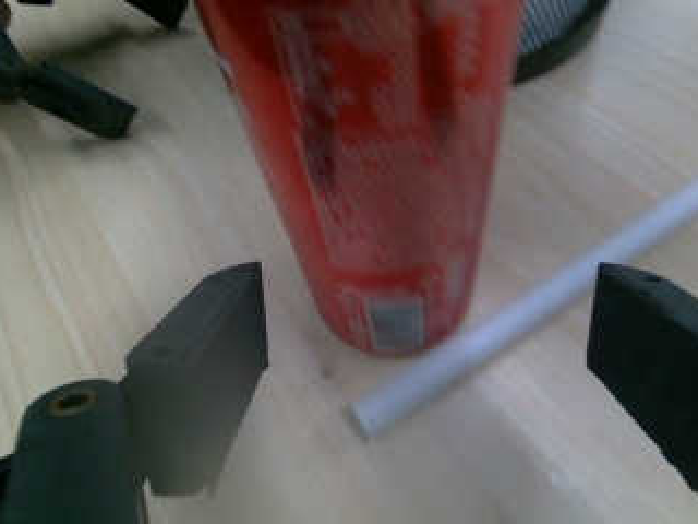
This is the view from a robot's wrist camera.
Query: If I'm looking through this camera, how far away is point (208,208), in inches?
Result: Estimated at 8.3 in.
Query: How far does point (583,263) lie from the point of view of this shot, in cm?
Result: It's 16.9 cm away.
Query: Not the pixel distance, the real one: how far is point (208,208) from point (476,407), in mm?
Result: Roughly 138 mm in a straight line.
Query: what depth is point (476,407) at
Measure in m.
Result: I'd say 0.147 m.
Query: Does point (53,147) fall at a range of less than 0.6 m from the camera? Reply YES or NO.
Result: YES.
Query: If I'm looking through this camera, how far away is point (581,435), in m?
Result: 0.138 m.
